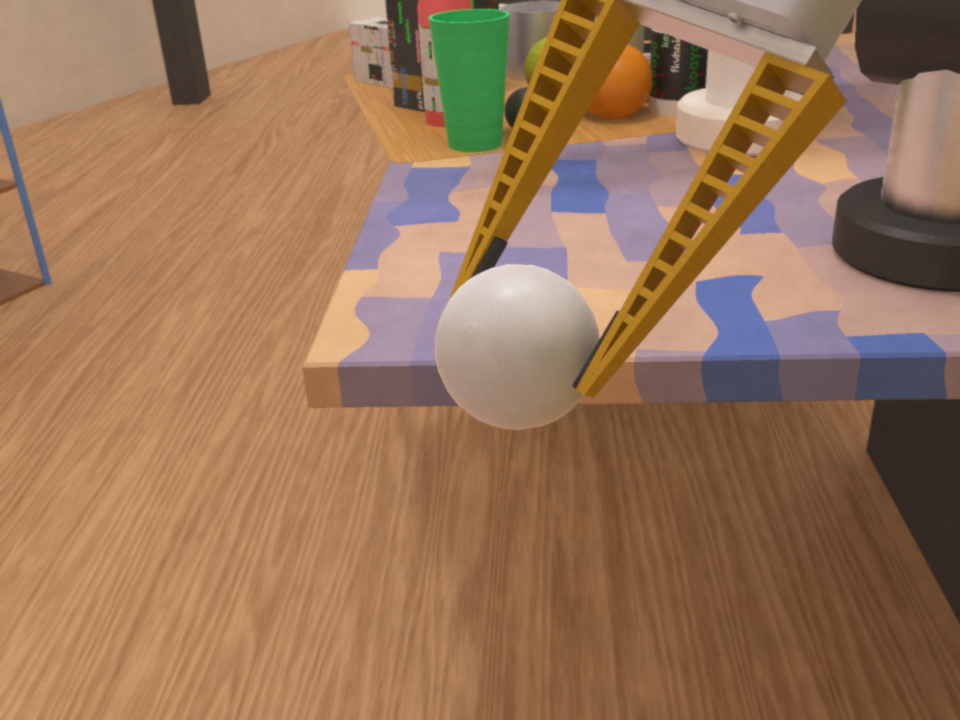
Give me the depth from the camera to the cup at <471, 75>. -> Depth: 840 mm.
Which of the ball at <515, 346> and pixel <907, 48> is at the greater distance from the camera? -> Pixel <907, 48> is further away.
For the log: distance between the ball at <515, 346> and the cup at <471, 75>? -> Around 587 mm.
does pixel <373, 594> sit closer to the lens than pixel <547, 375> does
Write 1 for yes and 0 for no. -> 0
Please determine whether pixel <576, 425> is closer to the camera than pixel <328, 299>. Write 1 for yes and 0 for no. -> 1
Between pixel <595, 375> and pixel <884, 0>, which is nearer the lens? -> Pixel <595, 375> sits closer.
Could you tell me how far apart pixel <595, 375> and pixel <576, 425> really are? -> Estimated: 1410 mm.
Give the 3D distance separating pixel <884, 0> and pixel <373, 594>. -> roughly 1032 mm
